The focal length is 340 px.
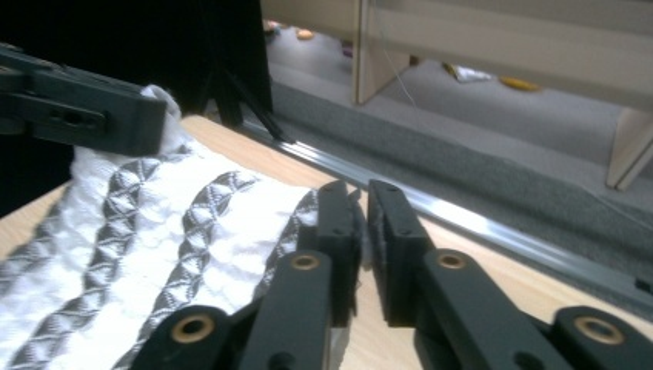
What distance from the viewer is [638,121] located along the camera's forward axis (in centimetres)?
127.3

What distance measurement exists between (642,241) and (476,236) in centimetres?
54.4

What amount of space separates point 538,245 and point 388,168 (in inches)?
23.79

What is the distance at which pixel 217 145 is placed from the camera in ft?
1.758

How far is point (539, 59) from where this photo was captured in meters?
1.186

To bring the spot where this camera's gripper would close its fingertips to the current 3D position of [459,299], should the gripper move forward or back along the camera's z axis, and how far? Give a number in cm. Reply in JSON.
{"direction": "back", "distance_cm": 5.7}

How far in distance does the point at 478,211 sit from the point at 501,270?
0.946 metres

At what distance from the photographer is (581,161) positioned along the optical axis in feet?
4.591

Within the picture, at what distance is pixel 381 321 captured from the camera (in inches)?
12.85

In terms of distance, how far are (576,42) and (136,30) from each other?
1.447 m

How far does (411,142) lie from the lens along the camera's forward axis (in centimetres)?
152.3

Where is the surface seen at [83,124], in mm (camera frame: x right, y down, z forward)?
(-82, -21, 113)

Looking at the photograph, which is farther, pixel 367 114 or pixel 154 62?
pixel 367 114

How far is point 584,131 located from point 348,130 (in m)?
1.095

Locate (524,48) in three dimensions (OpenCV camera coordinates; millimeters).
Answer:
(711, -488, 1191)

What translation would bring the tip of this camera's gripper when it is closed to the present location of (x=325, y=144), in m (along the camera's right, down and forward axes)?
(-0.009, -0.195, 1.444)

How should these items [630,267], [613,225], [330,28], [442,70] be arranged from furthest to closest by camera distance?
[442,70] → [330,28] → [613,225] → [630,267]

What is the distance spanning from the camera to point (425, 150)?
148.4 cm

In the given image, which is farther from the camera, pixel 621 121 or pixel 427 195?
pixel 621 121

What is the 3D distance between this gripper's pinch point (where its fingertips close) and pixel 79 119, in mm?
99

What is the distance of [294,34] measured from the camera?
96.28 inches

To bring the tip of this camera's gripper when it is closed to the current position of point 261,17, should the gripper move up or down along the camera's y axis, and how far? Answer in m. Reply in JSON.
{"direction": "up", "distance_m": 0.622}

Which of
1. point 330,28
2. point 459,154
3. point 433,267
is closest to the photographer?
point 433,267

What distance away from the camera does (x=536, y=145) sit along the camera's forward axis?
1481 millimetres

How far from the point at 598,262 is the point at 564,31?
0.760 metres

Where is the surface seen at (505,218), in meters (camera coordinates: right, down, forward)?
(0.651, 0.121, 1.206)
